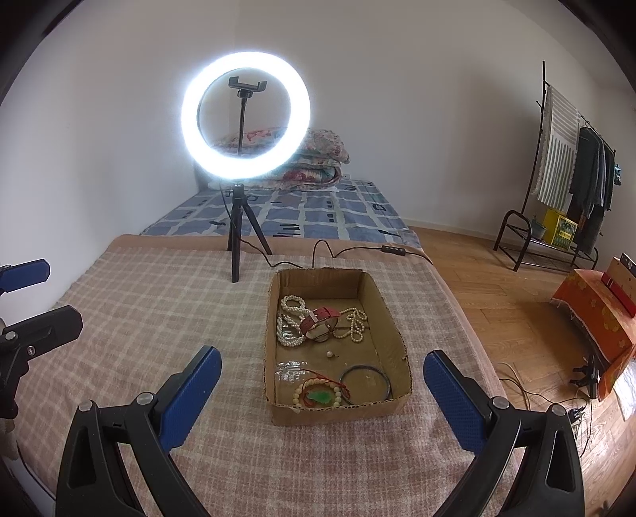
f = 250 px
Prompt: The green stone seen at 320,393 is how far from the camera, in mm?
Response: 289 millimetres

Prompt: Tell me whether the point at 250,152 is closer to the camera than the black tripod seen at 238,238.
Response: no

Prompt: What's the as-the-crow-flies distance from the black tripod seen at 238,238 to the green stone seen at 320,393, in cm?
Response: 35.7 centimetres

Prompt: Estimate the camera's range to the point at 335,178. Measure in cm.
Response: 117.8 centimetres

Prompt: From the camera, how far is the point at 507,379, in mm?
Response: 648 millimetres

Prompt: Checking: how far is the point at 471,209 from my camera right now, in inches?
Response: 66.1 inches

